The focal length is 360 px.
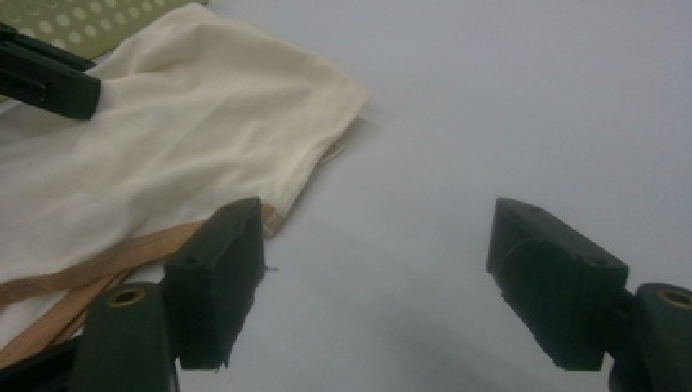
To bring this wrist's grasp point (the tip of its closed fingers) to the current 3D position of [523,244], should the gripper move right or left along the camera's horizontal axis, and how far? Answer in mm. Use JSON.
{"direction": "right", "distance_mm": 33}

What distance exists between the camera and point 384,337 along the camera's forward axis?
0.441 feet

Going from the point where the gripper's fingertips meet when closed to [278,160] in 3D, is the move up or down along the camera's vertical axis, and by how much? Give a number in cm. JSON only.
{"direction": "up", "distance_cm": 2.5}

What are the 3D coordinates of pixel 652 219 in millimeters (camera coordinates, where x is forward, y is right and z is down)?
(154, 134, 10)

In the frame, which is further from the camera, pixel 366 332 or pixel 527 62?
pixel 527 62

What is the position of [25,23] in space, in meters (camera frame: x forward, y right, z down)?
(0.289, -0.262, -0.141)

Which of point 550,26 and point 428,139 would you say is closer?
point 428,139

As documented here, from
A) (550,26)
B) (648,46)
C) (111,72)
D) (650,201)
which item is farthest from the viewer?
(550,26)

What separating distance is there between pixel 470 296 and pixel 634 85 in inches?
7.23

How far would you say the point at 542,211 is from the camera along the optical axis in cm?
9.0

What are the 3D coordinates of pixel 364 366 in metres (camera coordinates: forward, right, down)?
(0.128, 0.007, 0.062)

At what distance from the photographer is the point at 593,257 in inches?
2.68

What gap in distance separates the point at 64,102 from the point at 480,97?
231 millimetres

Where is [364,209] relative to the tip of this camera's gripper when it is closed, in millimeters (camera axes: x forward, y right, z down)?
(64, 1, 0)

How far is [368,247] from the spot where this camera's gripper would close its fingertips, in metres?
0.052

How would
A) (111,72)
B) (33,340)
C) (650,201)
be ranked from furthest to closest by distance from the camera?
(111,72), (650,201), (33,340)

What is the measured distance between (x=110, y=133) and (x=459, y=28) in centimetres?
26.5

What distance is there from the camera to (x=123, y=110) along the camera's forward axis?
0.612ft

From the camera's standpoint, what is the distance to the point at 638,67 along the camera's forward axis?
9.01 inches

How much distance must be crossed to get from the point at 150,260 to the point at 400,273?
0.114 metres

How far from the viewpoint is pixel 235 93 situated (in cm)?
20.1

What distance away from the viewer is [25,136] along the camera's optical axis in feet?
0.584

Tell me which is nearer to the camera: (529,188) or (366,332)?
(366,332)

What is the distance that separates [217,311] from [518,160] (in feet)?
0.561

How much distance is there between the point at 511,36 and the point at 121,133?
278mm

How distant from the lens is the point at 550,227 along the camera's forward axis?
0.263 feet

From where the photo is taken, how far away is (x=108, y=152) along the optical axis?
0.578 ft
